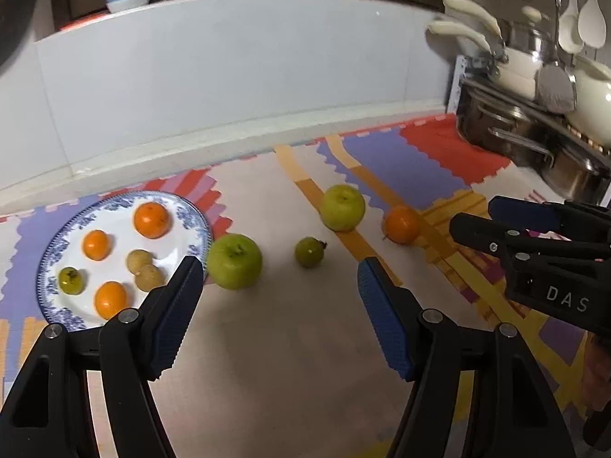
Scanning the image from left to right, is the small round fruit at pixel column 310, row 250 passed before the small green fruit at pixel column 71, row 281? no
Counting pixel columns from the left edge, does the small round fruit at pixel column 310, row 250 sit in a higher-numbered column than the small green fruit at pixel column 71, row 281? yes
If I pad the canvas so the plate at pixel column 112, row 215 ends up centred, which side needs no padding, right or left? right
